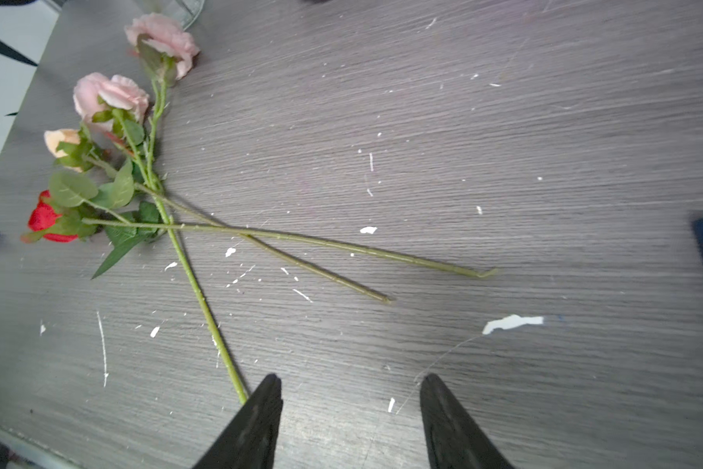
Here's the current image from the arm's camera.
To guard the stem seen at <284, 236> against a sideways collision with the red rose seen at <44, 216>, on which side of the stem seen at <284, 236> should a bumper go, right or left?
left
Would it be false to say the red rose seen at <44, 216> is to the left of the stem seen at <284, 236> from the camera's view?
no
